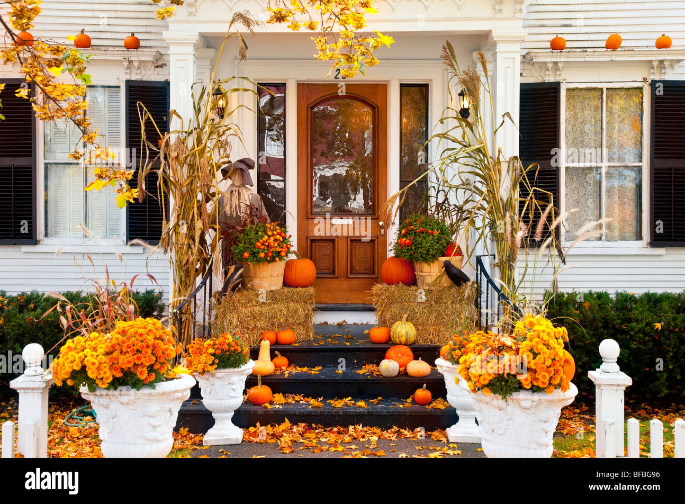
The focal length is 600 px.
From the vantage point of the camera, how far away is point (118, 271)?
657 cm

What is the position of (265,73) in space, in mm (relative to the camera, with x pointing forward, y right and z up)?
(6621, -843, 1950)

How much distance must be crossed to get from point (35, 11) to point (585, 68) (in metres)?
5.27

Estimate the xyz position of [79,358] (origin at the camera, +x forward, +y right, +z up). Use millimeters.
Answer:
(3020, -1315, -530)

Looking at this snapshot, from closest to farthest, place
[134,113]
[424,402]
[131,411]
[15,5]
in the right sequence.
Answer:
[131,411]
[15,5]
[424,402]
[134,113]

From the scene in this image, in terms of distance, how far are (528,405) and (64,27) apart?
6.11 metres

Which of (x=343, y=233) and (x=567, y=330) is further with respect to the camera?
(x=343, y=233)

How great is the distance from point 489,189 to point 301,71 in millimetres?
2660

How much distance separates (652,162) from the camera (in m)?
6.37

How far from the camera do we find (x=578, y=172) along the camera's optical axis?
6.55m

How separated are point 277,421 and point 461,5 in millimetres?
3955

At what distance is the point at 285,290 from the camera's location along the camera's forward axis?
5766 millimetres

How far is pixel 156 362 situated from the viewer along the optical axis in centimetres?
312

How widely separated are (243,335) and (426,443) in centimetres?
193

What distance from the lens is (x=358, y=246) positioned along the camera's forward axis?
267 inches

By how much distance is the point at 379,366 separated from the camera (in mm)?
5082

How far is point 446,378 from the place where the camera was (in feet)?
13.9

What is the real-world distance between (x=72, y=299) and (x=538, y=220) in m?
4.71

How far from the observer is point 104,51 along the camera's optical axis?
20.9ft

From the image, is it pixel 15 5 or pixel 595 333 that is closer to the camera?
pixel 15 5

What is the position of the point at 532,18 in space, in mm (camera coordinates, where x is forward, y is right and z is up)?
(6441, 2027, 2483)

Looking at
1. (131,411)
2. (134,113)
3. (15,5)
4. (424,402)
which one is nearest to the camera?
(131,411)

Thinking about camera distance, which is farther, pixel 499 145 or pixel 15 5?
pixel 499 145
